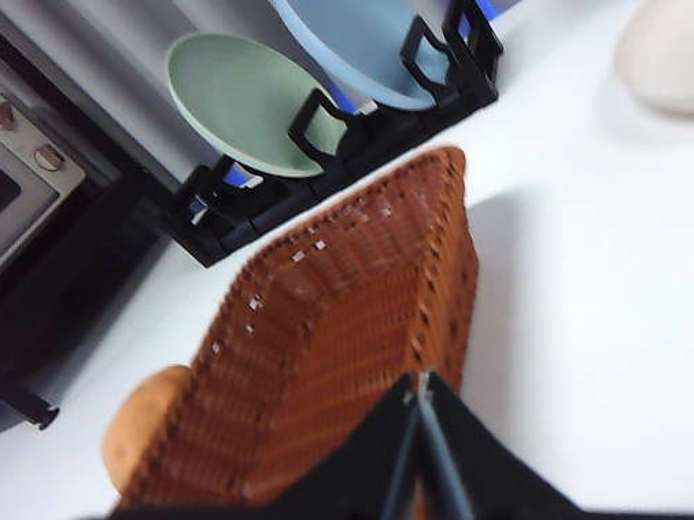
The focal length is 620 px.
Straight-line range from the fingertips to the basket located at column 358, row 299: 30.9 centimetres.
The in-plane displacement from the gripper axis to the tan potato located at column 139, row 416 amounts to 16.7 centimetres left and 14.2 centimetres down.
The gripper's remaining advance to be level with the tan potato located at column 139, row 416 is 20.8 centimetres.
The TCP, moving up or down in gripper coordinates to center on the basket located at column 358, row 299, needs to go 10.3 centimetres down.
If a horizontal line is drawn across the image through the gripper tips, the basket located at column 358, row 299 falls above it.
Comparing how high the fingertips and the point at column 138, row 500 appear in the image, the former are higher.
